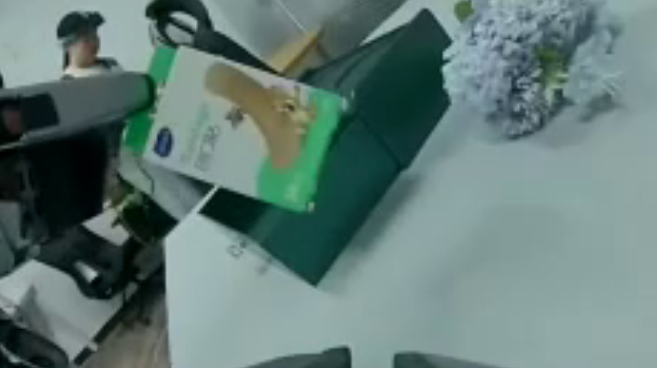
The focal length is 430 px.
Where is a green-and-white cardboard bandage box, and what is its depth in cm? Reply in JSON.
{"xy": [252, 132], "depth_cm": 25.2}
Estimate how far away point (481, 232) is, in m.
0.258
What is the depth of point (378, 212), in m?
0.354
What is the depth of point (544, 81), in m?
0.281
